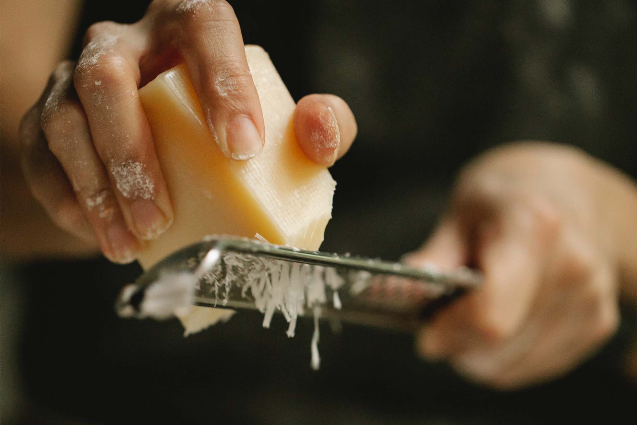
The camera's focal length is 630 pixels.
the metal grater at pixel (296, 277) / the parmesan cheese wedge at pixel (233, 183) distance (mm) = 44
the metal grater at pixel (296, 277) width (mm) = 28
